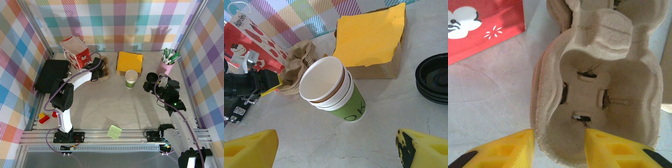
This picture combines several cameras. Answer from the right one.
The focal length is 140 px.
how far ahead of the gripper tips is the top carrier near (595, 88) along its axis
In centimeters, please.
About 6.1cm.
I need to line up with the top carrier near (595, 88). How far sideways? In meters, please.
0.039m to the right.
